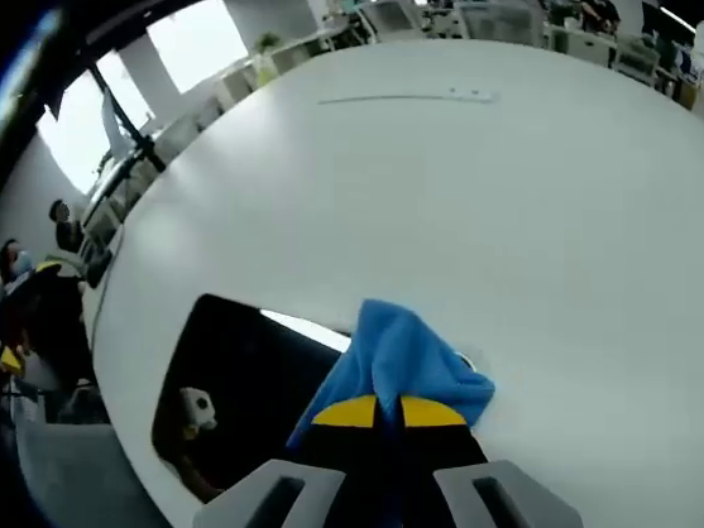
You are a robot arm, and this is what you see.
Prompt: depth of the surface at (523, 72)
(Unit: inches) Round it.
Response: 14 inches

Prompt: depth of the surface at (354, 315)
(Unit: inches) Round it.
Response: 6 inches

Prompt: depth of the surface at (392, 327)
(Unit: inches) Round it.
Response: 5 inches

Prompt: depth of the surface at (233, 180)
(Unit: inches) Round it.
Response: 13 inches

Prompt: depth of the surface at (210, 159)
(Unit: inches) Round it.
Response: 17 inches

